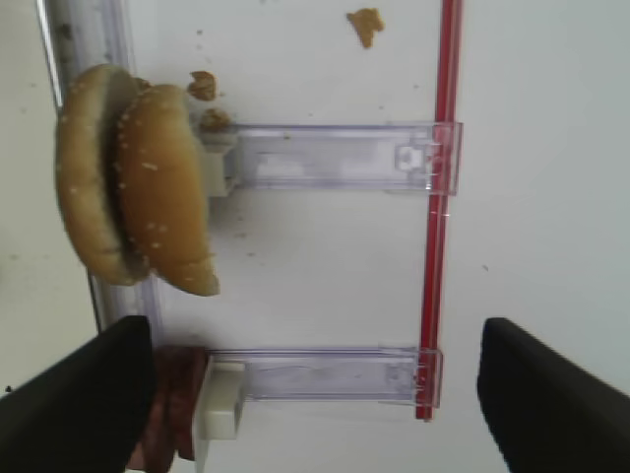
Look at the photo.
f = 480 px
direction to move the domed sesame bun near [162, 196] to reach the crumb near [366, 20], left or right: right
For the crumb versus the domed sesame bun in the camera frame, the vertical direction is up.
